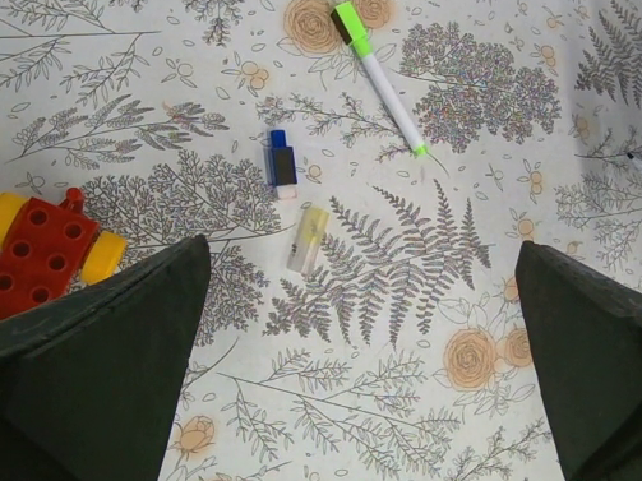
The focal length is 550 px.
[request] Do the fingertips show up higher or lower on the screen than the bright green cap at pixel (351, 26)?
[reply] Lower.
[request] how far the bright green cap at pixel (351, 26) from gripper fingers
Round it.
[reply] 22 centimeters.
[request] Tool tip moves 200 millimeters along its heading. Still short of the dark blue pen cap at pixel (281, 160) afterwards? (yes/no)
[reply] No.
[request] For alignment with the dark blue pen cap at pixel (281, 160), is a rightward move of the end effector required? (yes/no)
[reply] No.
